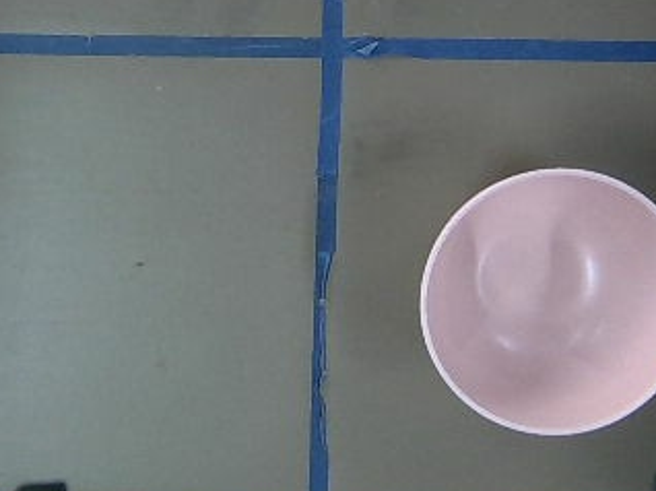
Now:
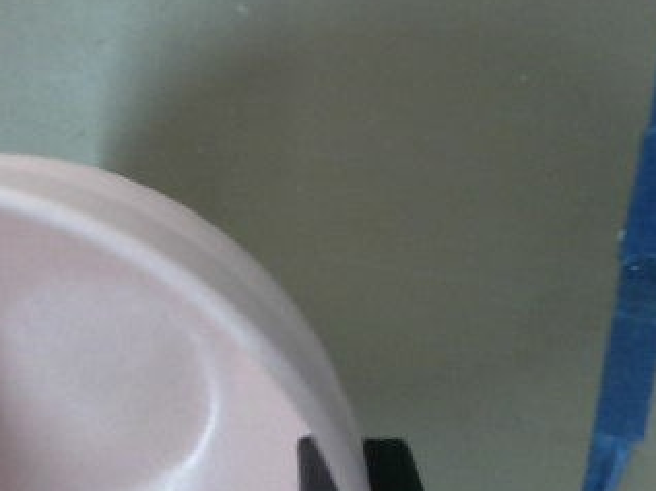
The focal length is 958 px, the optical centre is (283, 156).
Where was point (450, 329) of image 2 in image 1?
[255, 215]
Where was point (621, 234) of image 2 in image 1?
[317, 164]
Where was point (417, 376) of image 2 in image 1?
[243, 239]
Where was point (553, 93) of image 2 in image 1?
[285, 111]
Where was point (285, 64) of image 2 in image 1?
[178, 109]
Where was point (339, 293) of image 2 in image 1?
[206, 207]
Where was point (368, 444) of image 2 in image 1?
on the gripper
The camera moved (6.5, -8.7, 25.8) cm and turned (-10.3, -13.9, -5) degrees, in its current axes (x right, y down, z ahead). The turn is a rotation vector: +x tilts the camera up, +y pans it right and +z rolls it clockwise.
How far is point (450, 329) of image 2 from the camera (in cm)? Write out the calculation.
Same point in image 1: (255, 215)
Lens distortion: small
With the camera's turn undone = (255, 215) rotated by (10.3, 13.9, 5) degrees = (494, 49)
Shift in y = 49 - 329 = -280 px
Pixels from centre = 49 - 156 = -107 px
Depth = (focal length * move down - pixels from centre * move ahead) / shift = (958 * (-8.7) - (-107) * 25.8) / (-280) = (-8334.6 - (-2760.6)) / (-280) = -5574 / (-280) = 19.9 cm
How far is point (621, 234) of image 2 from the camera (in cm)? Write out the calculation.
Same point in image 1: (317, 164)
Lens distortion: small
With the camera's turn undone = (317, 164) rotated by (10.3, 13.9, 5) degrees = (566, 0)
Shift in y = 0 - 234 = -234 px
Pixels from centre = 0 - 156 = -156 px
Depth = (focal length * move down - pixels from centre * move ahead) / shift = (958 * (-8.7) - (-156) * 25.8) / (-234) = (-8334.6 - (-4024.8)) / (-234) = -4309.8 / (-234) = 18.4 cm
